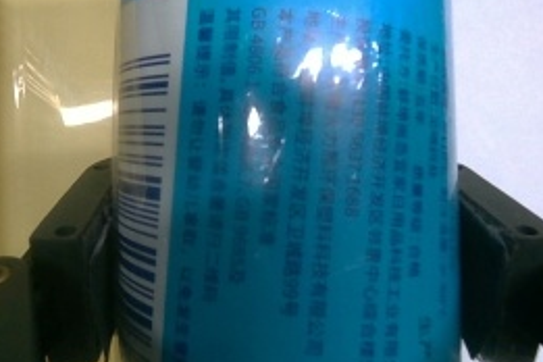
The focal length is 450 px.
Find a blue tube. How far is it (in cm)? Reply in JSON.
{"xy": [286, 175], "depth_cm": 6.0}
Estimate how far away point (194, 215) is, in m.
0.062
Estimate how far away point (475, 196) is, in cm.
8.0
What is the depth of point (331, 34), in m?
0.061
